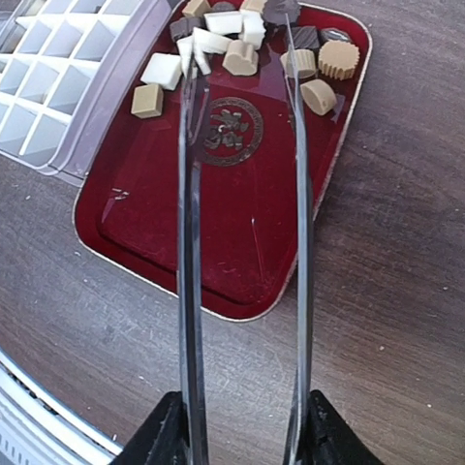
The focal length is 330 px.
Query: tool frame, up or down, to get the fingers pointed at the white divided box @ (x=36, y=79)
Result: Up.
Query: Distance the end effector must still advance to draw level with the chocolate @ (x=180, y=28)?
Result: 21.0 centimetres.
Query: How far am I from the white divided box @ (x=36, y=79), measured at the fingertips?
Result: 29.4 centimetres.
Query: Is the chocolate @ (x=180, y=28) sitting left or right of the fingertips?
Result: Left.
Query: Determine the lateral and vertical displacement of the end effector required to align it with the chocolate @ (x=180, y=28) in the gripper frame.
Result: Left 4.8 centimetres, then up 14.4 centimetres.
